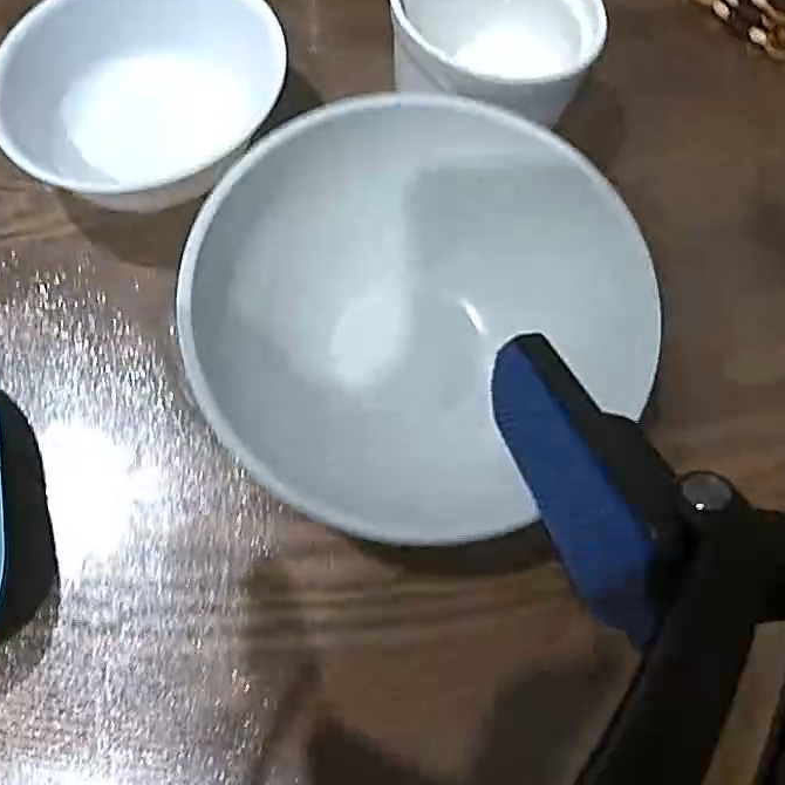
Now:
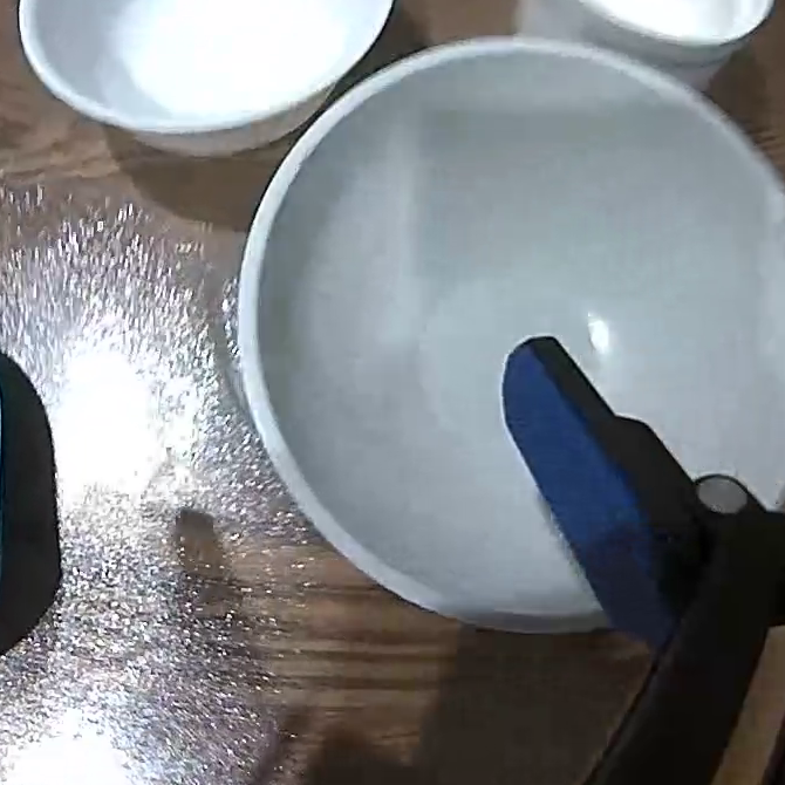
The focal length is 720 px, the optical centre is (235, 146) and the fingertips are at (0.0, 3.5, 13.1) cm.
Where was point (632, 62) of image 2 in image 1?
[487, 105]
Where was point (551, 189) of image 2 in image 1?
[427, 214]
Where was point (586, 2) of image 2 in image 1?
[444, 61]
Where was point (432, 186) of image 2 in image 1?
[326, 219]
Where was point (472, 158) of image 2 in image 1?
[358, 194]
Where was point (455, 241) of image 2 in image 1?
[349, 263]
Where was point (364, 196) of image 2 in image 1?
[271, 231]
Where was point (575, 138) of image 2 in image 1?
[442, 171]
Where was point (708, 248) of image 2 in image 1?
[562, 250]
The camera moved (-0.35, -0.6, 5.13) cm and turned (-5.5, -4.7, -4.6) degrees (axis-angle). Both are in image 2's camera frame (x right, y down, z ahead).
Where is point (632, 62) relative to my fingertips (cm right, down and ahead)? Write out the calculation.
Same point in image 1: (487, 105)
Lens distortion: too large to triangulate
Depth by eye ≈ 17.1 cm
Right of the camera ≈ 10.6 cm
Down from the camera ≈ -2.2 cm
Offset = (right, down, depth) - fingertips = (10.6, -2.2, 17.1) - (0.0, 3.5, 13.1) = (10.6, -5.7, 4.0) cm
Is that point where the fingertips would close? no
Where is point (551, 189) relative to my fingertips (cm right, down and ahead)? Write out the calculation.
Same point in image 1: (427, 214)
Lens distortion: too large to triangulate
Depth by eye ≈ 19.0 cm
Right of the camera ≈ 9.0 cm
Down from the camera ≈ 1.2 cm
Offset = (right, down, depth) - fingertips = (9.0, 1.2, 19.0) - (0.0, 3.5, 13.1) = (9.0, -2.3, 5.9) cm
Is that point where the fingertips would close? no
